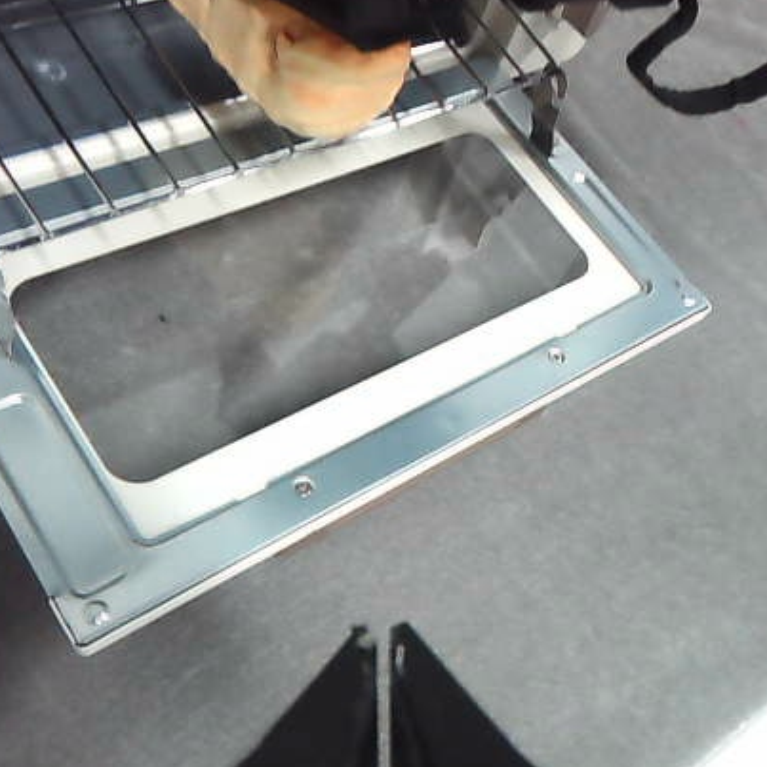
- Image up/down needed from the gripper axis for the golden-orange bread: up
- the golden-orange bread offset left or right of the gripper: left: 21 mm
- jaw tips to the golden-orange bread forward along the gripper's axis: 187 mm
